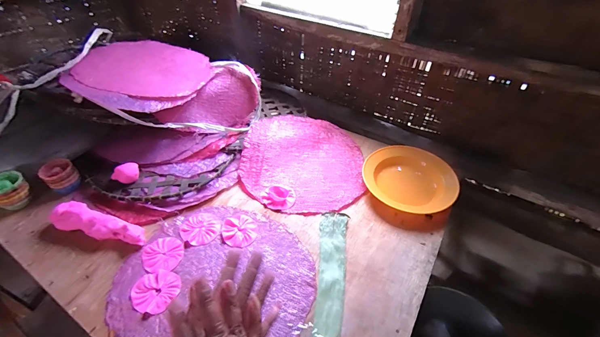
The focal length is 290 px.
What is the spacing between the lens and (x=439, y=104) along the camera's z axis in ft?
2.82

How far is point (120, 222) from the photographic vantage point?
589 millimetres

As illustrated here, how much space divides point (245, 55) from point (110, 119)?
1.845ft

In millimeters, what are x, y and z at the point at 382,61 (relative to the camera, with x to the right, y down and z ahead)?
(247, -321, 878)

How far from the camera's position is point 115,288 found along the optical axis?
0.54 meters

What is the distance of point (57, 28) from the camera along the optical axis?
1.28 m

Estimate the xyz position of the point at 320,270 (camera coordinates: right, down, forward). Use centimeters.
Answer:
(4.0, 20.0, 57.0)

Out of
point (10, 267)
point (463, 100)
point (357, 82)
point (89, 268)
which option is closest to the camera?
point (89, 268)

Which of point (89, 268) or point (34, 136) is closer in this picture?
point (89, 268)

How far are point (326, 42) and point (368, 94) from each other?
0.722 ft

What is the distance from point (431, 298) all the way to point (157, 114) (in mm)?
851

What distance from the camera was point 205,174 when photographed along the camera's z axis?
2.360ft

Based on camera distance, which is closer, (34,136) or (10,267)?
(34,136)

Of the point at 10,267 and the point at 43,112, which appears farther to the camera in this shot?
the point at 10,267

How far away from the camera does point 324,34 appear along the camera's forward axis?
853 mm

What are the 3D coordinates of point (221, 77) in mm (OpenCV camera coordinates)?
(-224, -258, 831)

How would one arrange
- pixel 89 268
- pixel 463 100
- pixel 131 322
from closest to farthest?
pixel 131 322
pixel 89 268
pixel 463 100

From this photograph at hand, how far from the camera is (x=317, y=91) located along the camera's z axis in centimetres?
110.2

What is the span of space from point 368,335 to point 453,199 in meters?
0.36

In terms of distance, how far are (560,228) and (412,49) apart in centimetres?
65.2

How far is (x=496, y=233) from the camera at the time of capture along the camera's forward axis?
0.88 m

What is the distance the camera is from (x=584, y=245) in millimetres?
788

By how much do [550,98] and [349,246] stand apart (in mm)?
601
